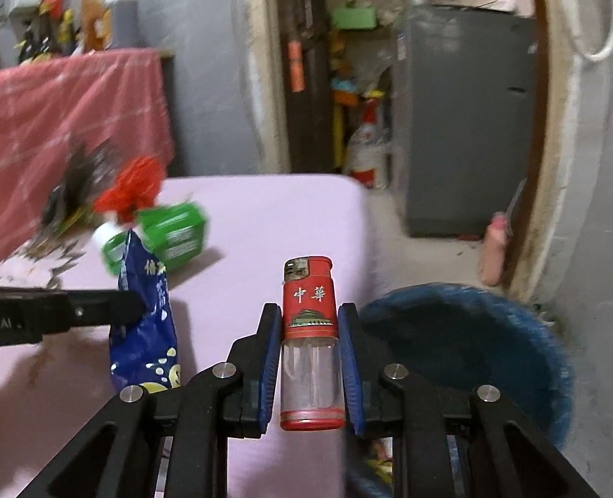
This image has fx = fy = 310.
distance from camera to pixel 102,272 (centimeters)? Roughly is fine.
Roughly 24 cm
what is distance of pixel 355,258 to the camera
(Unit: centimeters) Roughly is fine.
Roughly 24 cm
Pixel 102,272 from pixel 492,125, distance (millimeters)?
Roughly 1081 mm
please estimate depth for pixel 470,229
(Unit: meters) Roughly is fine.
Roughly 1.05 m
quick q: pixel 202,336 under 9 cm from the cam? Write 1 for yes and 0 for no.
0
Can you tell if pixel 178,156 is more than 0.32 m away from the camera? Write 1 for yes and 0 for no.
1
